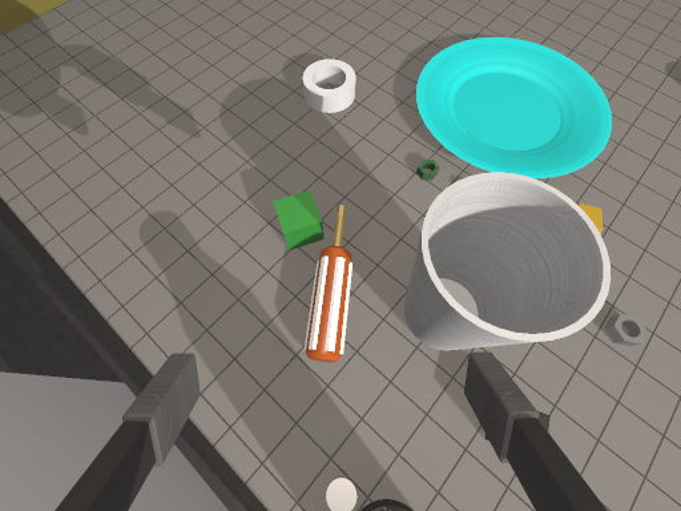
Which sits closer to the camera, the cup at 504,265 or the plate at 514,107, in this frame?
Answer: The cup
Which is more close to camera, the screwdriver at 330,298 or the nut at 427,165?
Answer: The screwdriver
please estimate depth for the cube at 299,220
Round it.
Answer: 25 cm
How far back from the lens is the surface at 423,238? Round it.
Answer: 15 cm
